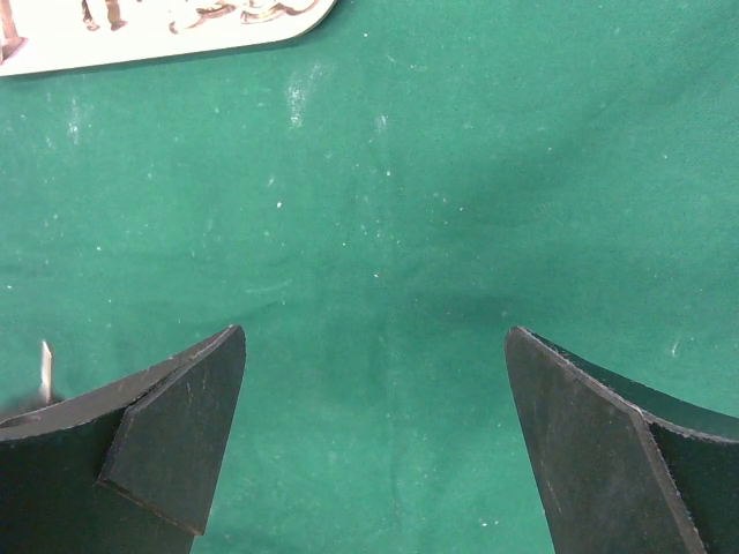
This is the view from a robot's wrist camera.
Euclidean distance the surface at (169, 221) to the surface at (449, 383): 6.9 inches
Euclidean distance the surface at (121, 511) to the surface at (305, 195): 6.6 inches
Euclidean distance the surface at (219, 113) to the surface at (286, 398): 6.1 inches
